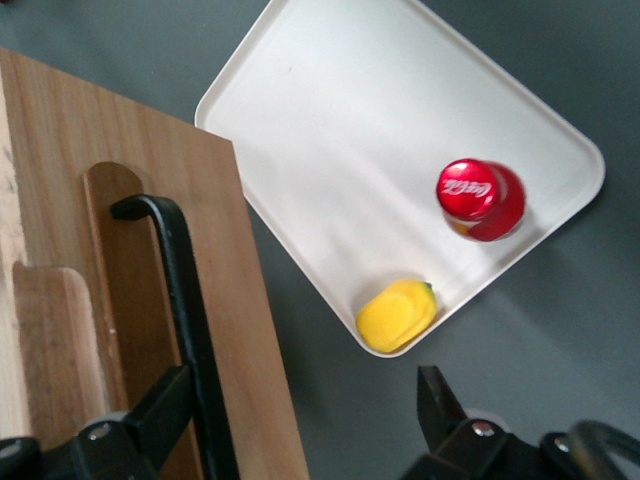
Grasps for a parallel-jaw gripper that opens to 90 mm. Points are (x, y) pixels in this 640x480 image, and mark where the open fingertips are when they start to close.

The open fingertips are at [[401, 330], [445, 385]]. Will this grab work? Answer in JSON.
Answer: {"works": false, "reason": "finger_hits_object"}

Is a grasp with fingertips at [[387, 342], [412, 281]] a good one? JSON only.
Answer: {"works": false, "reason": "too_narrow"}

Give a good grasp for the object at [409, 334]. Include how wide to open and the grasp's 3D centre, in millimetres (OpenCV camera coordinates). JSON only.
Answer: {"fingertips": [[380, 280], [424, 342]], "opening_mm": 71, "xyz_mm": [75, 68, 376]}

